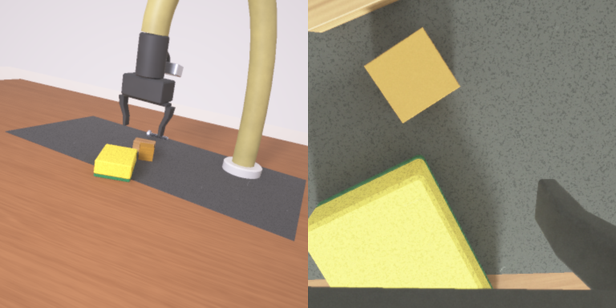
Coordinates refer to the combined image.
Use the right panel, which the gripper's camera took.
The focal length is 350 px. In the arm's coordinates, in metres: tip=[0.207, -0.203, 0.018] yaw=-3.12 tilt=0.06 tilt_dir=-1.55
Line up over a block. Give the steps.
Block: pixel (412, 75)
Where the gripper would land: (422, 140)
Error right in the picture ≈ -0.005 m
Error up in the picture ≈ 0.039 m
Picture right, in the arm's axes = (cos(yaw), sin(yaw)) = (cos(-3.12), sin(-3.12)) = (-1.000, -0.022)
Picture up, in the arm's axes = (-sin(yaw), cos(yaw)) = (0.022, -1.000)
Move = error right × picture right + error up × picture up = -0.005 × (-1.000, -0.022) + 0.039 × (0.022, -1.000) = (0.006, -0.039) m
Goal = tip + move = (0.207, -0.203) + (0.006, -0.039) = (0.213, -0.242) m
Distance to move = √(0.006² + (-0.039)²) = 0.039 m
Lined up before moving (within 0.02 m)? 0.039 ≥ 0.02, so no
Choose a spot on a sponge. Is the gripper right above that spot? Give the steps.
Sponge: pixel (392, 234)
Where the gripper would land: (422, 140)
Error right in the picture ≈ -0.014 m
Error up in the picture ≈ -0.038 m
Picture right, in the arm's axes = (cos(yaw), sin(yaw)) = (cos(-3.12), sin(-3.12)) = (-1.000, -0.022)
Picture up, in the arm's axes = (-sin(yaw), cos(yaw)) = (0.022, -1.000)
Move = error right × picture right + error up × picture up = -0.014 × (-1.000, -0.022) + (-0.038) × (0.022, -1.000) = (0.013, 0.038) m
Goal = tip + move = (0.207, -0.203) + (0.013, 0.038) = (0.220, -0.165) m
Distance to move = √(0.013² + 0.038²) = 0.040 m
Lined up (within 0.02 m)? 0.040 ≥ 0.02, so no
